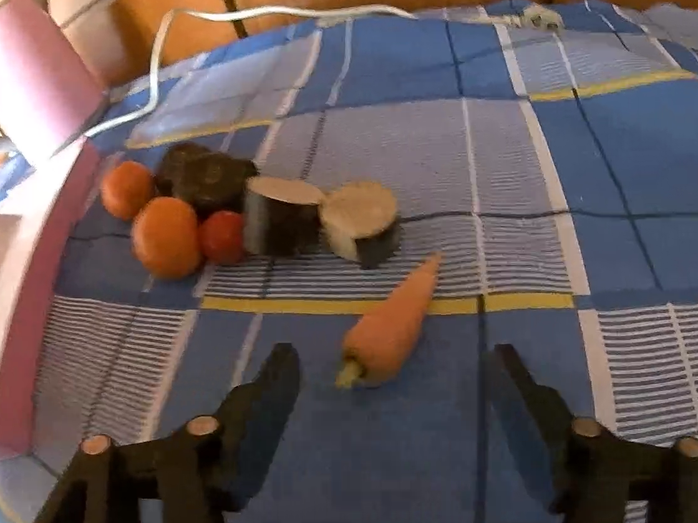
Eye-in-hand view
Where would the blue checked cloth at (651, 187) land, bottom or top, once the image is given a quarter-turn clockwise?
Bottom.
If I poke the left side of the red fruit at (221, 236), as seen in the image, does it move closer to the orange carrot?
Yes.
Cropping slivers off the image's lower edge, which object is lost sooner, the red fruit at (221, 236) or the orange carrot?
The orange carrot.
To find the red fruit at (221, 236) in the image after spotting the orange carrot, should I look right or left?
Left.
